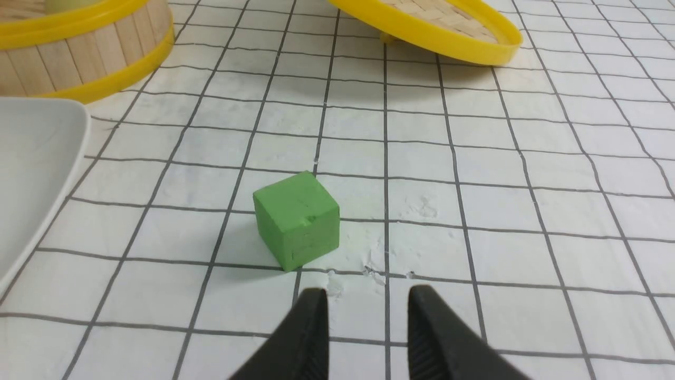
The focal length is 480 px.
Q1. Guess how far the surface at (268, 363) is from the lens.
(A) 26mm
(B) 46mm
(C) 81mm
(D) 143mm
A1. C

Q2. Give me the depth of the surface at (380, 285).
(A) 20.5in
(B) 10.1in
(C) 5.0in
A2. B

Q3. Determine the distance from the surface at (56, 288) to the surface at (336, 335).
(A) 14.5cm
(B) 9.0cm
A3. A

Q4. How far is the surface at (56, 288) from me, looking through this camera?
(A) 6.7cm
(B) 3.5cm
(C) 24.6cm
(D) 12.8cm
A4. C

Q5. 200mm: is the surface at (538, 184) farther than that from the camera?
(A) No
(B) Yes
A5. B

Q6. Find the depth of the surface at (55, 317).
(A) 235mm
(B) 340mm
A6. A

